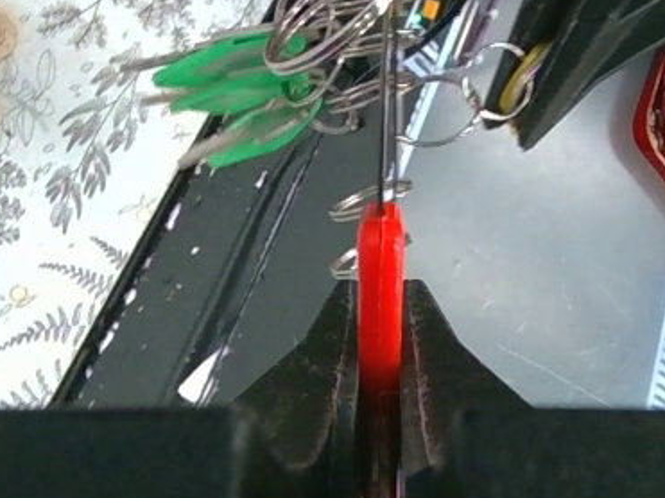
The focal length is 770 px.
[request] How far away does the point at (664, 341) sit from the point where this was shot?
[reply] 699 mm
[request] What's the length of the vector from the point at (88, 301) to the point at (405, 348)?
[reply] 318 mm
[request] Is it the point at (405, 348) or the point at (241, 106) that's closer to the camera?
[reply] The point at (405, 348)
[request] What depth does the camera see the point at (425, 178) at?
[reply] 533 mm
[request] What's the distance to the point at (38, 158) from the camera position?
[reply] 385 mm
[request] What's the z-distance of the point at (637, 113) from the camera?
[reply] 702 mm
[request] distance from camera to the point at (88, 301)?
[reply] 396 mm
